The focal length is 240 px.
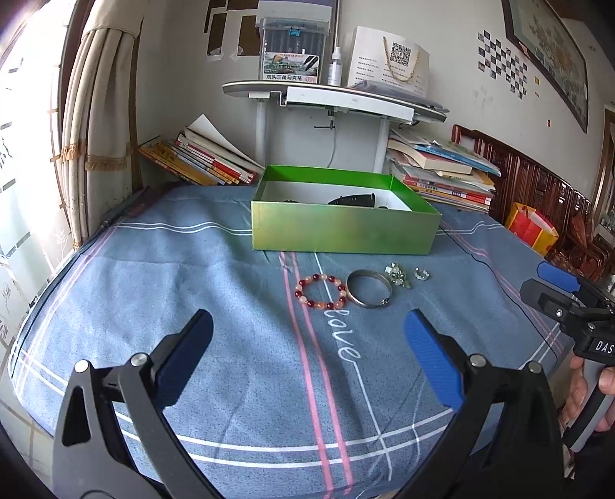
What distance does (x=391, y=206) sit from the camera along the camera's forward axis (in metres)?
0.480

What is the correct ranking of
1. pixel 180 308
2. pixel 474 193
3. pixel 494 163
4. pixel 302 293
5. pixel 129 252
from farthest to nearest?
1. pixel 494 163
2. pixel 474 193
3. pixel 129 252
4. pixel 302 293
5. pixel 180 308

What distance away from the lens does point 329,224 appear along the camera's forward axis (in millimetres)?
308

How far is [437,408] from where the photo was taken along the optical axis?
14.2 cm

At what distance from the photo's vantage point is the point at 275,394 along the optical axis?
157 mm

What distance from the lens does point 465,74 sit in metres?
0.562

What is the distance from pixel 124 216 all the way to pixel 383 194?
55.5cm

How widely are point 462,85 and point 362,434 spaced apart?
3.350 ft

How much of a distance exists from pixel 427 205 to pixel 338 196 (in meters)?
0.192

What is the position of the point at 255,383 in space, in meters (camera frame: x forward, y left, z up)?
(0.163, 0.041, -0.113)

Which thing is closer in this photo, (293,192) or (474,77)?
(293,192)

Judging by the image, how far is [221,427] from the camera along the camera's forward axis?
0.409ft

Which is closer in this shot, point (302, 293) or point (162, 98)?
point (302, 293)

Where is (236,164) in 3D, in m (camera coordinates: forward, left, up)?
(0.520, 0.167, 0.186)

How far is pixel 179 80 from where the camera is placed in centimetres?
48.2

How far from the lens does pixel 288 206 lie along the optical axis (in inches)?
11.42

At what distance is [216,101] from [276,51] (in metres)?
0.245

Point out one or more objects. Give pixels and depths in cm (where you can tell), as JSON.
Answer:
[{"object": "small ring", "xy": [421, 273]}, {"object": "silver bangle", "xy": [369, 289]}, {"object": "open green box", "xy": [342, 230], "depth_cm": 31.4}, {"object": "white shelf", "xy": [334, 96], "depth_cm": 35.0}, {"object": "black watch", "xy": [356, 200]}]
